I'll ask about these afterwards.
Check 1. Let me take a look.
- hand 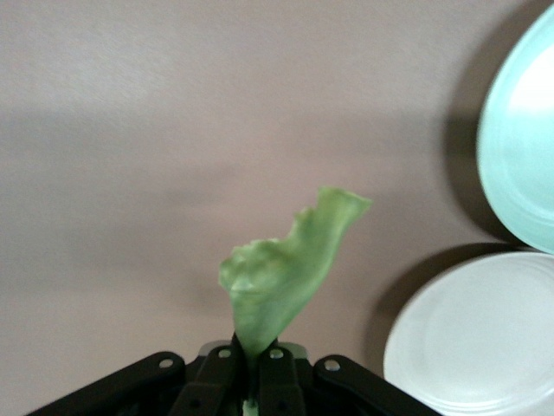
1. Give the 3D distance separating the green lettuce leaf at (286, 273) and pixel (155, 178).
0.177 m or so.
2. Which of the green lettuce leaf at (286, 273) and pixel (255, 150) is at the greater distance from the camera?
It would be pixel (255, 150).
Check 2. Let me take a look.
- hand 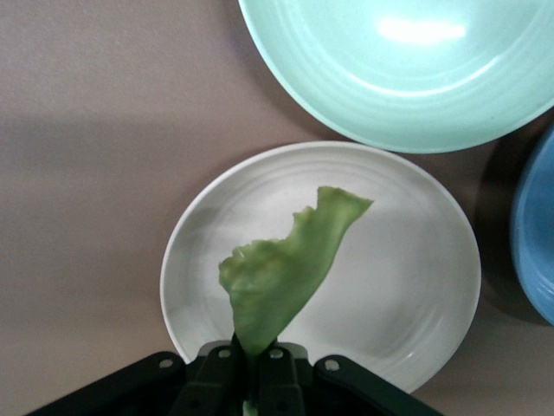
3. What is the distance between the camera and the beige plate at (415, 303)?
The camera is 0.225 m from the beige plate at (415, 303).
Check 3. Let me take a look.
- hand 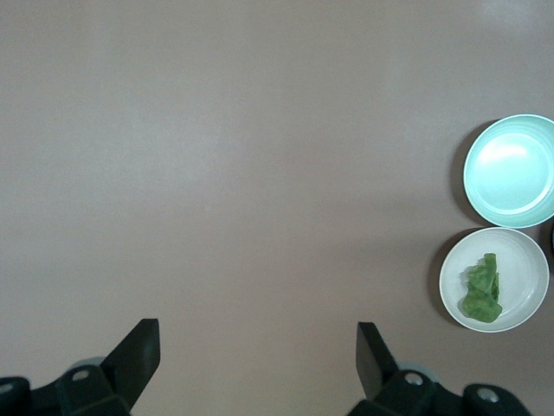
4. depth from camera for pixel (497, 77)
I'd say 0.587 m.
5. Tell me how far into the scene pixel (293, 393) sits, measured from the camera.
Around 0.659 m.
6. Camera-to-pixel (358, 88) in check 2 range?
0.182 m from the camera.
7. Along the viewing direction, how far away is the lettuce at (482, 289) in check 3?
It's about 0.600 m away.
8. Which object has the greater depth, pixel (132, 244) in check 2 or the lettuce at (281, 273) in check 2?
My answer is pixel (132, 244) in check 2.
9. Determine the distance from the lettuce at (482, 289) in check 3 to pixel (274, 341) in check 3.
Estimated: 0.394 m.
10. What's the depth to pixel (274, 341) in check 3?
I'd say 0.647 m.
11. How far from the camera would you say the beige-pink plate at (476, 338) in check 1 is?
Somewhere near 0.301 m.
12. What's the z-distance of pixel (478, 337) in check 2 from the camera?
Around 0.248 m.
